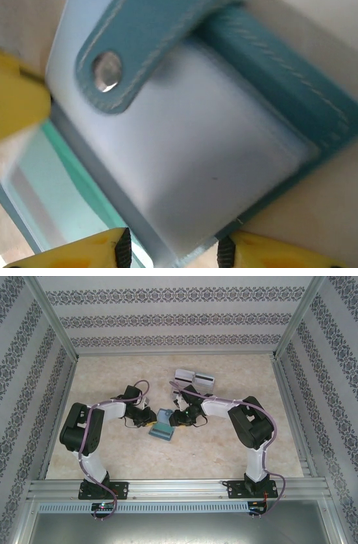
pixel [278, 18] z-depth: 0.07 m.
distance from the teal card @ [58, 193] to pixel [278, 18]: 0.12 m.
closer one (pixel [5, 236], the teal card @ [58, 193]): The teal card @ [58, 193].
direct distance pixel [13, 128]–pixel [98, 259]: 0.07 m.
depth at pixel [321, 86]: 0.06 m.
